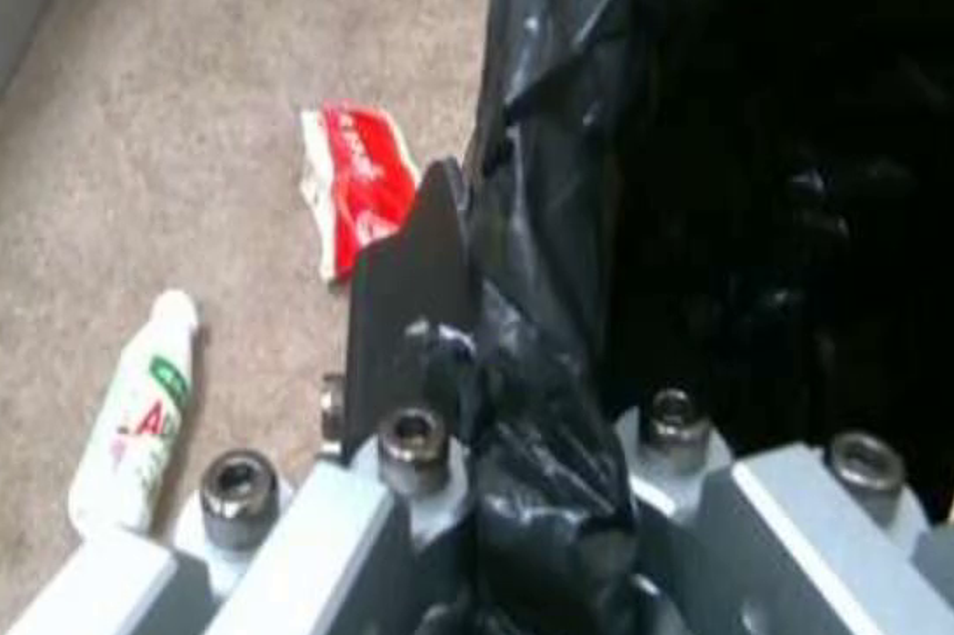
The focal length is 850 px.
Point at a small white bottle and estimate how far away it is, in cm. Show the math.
Position in the image: (130, 445)
Edge pixels: (102, 404), (178, 428)
Size in the image = √((178 − 102)² + (428 − 404)²) = 80 px
Actual size ≈ 4.7 cm
Depth = focal length × actual size / size in the image = 850 × 4.7 / 80 = 49.9 cm
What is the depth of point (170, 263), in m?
0.65
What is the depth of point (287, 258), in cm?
63.8
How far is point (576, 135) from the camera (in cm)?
11.2
